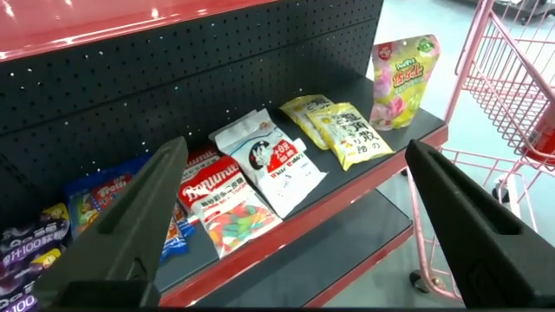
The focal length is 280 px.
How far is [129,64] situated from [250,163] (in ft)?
0.911

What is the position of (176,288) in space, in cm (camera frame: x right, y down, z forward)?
(-15.8, 20.0, 44.2)

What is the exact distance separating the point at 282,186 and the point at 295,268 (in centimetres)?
42.7

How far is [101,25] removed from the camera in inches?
6.77

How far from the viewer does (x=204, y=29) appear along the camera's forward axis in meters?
0.533

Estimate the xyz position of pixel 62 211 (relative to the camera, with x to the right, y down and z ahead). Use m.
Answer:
(-0.391, 0.093, 0.511)

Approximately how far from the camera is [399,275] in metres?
0.938

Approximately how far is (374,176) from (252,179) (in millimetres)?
265

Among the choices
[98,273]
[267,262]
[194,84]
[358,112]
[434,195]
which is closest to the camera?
[98,273]

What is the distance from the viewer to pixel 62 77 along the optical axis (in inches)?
17.69

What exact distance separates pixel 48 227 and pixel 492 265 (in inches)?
24.49

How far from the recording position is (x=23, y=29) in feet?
0.511

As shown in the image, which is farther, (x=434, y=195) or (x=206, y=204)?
(x=206, y=204)

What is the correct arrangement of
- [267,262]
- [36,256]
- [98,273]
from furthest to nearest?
[267,262]
[36,256]
[98,273]

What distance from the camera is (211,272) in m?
0.465

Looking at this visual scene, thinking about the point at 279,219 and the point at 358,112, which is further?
the point at 358,112

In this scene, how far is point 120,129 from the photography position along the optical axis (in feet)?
1.801

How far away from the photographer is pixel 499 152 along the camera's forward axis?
4.708 ft

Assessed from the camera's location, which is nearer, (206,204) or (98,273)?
(98,273)

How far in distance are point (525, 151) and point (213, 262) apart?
577 mm

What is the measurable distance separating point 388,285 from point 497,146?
106.7 cm

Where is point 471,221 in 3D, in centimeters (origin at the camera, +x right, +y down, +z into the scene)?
(5.8, 1.8, 8.4)

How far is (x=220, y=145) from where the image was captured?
57.8 cm
